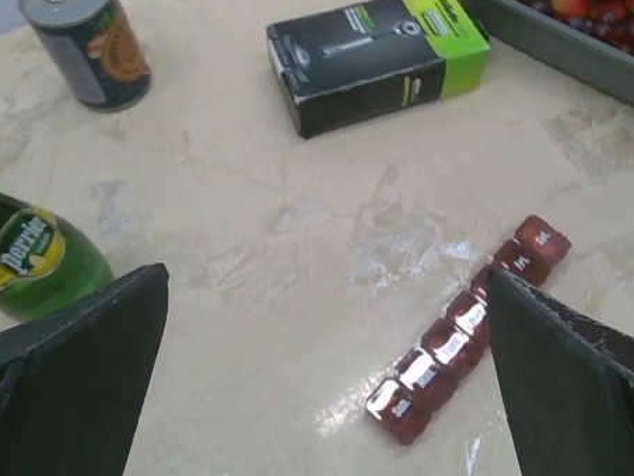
<question>In a left-to-right mirrored copy of this picture, which half holds the bottle at column 30, row 262: right or left?
[a] left [b] right</question>
<answer>[b] right</answer>
<question>Would the bottle at column 30, row 262 be on the left or right hand side of a person facing the camera head-on?
[a] right [b] left</question>
<answer>[a] right</answer>
